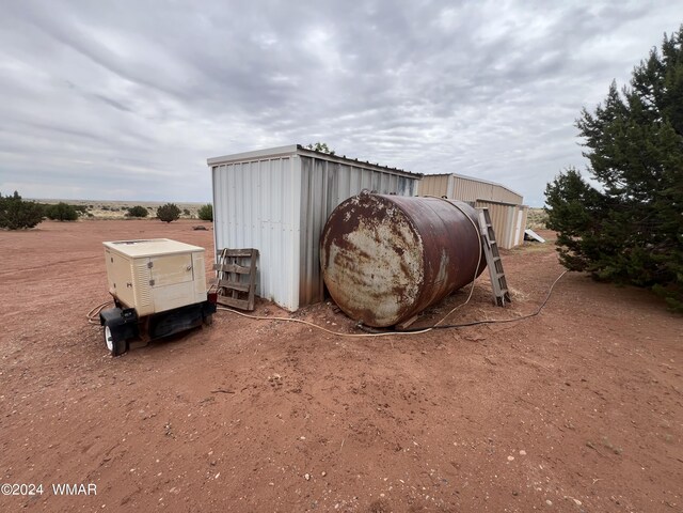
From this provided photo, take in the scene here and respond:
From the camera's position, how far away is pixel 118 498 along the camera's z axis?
209 cm

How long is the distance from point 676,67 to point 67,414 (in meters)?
11.7

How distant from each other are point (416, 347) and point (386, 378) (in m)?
0.92

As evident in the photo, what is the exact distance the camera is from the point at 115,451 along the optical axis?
2.50m

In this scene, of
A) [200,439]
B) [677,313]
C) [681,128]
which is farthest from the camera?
[681,128]

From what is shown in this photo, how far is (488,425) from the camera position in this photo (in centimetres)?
280

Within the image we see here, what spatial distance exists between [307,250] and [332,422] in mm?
3166

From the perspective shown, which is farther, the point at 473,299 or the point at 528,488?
the point at 473,299

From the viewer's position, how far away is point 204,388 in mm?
3336

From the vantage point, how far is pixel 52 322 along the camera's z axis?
500cm

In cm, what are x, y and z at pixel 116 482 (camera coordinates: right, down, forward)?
(-162, 163, 221)

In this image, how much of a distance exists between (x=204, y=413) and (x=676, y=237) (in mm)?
8615

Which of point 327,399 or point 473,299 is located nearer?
point 327,399

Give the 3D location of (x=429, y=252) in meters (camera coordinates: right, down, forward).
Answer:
(1.20, -0.05, 4.18)

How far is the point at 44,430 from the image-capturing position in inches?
108

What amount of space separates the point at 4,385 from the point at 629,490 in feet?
19.2

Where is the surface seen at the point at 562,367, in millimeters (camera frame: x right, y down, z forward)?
(2743, 1368, 3801)

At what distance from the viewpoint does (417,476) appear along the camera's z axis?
7.45 feet

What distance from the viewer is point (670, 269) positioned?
5574 mm

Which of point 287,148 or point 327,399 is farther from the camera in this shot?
point 287,148

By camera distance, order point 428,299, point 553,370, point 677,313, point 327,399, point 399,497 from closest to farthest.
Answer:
point 399,497
point 327,399
point 553,370
point 428,299
point 677,313

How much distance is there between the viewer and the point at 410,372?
12.0ft

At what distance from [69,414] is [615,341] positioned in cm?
681
